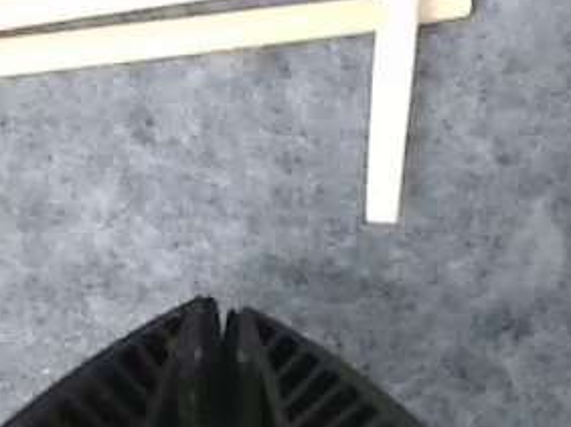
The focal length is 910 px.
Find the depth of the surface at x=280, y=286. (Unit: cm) 13.8cm.
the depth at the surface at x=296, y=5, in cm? 13.8cm.
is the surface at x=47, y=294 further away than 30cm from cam No.
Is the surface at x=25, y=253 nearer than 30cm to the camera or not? Yes.
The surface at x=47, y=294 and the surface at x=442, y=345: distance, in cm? 6.0cm.
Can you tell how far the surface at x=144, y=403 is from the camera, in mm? 108mm.
